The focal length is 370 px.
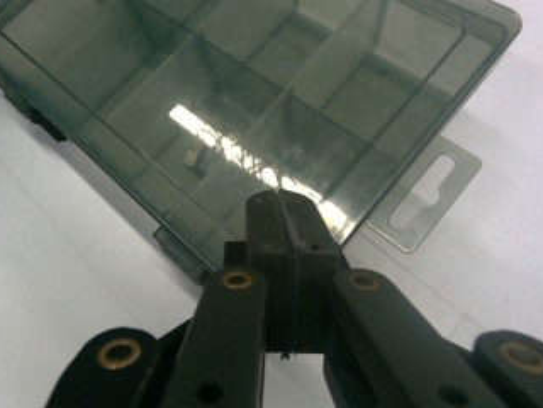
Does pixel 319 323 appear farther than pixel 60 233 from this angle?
No

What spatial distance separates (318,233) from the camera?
3.35 inches

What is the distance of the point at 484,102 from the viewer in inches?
6.81

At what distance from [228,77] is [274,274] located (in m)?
0.11

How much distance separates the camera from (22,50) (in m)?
0.15

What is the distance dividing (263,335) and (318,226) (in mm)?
32

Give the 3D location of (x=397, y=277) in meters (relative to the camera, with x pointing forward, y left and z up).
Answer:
(0.152, -0.050, -0.030)

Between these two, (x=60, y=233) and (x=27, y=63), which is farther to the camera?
(x=60, y=233)

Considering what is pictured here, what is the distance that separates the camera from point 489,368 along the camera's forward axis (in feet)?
0.19

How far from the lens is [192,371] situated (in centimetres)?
5.0

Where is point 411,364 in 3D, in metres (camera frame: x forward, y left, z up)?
(0.053, -0.019, -0.022)

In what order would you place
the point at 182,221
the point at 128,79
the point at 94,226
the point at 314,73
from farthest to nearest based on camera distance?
the point at 128,79 > the point at 94,226 > the point at 314,73 > the point at 182,221

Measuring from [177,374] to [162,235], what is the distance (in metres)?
0.08

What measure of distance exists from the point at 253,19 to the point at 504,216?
13.9 centimetres

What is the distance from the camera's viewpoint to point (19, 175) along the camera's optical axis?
0.610 feet

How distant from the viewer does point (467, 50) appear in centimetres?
13.3

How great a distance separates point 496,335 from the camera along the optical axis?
62mm
